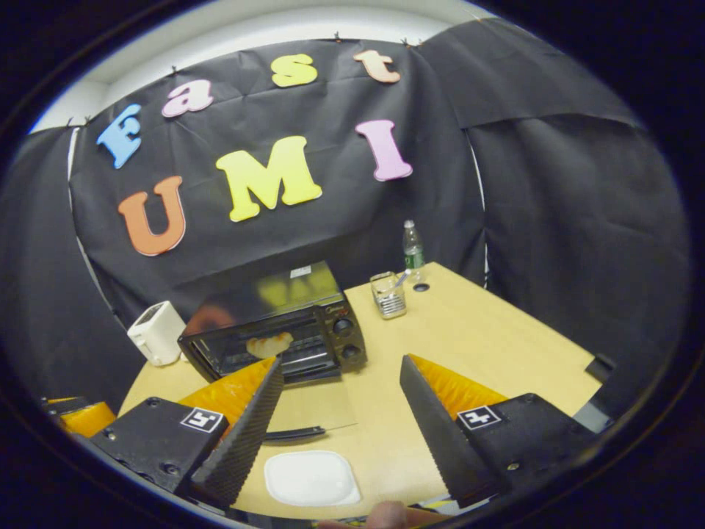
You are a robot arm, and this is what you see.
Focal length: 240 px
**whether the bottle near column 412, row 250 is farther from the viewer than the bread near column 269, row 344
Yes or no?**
yes

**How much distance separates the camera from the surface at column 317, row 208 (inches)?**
34.0 in

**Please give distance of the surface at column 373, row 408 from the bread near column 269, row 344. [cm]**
26.8 cm

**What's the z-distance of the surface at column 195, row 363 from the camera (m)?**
0.347 m

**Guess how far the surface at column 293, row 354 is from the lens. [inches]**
18.0 in

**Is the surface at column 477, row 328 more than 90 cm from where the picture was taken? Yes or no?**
no

